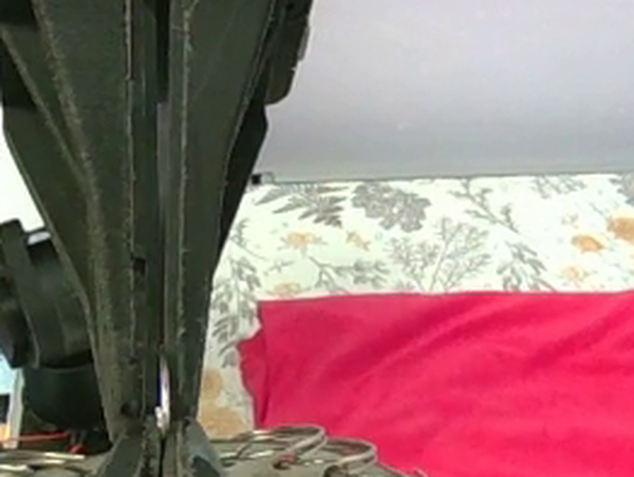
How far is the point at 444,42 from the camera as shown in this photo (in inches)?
31.02

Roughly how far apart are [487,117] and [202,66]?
713 millimetres

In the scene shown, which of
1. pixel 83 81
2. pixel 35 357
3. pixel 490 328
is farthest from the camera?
pixel 490 328

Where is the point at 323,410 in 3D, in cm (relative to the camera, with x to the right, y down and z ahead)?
(0.3, 10.0, 55.3)

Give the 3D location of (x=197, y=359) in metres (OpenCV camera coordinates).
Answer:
(-0.019, 0.019, 0.149)

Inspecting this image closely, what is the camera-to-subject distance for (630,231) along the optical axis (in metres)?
0.74

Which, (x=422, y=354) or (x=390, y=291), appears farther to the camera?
(x=390, y=291)

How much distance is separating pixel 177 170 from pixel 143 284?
0.02 metres

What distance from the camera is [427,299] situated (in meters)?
0.64

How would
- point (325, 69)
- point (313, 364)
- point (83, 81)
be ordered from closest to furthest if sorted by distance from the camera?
point (83, 81)
point (313, 364)
point (325, 69)

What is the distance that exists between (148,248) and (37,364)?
1.157 ft

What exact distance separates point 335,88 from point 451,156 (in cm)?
12.6

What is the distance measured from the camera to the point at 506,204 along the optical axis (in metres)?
0.76

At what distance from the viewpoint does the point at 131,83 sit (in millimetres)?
141

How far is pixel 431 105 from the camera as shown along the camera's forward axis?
32.34 inches

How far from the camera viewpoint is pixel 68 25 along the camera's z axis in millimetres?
137

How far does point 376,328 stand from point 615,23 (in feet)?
1.15

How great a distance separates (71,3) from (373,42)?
0.66 metres

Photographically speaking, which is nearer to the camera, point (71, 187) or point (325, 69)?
point (71, 187)

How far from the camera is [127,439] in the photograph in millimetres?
131

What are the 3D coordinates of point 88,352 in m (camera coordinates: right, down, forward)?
(-0.124, 0.062, 0.502)

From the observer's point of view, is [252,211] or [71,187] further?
[252,211]

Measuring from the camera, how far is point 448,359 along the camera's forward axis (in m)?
0.60
